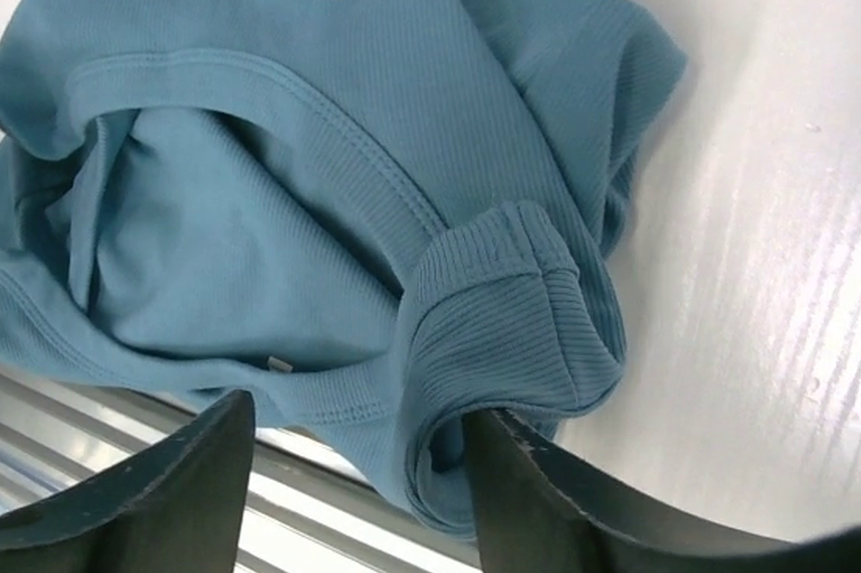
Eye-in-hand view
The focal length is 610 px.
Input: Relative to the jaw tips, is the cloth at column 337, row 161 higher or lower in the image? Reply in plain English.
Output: The cloth at column 337, row 161 is higher in the image.
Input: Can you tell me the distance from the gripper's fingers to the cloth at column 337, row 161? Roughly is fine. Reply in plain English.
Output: Distance from the fingertips to the cloth at column 337, row 161: 3 inches.
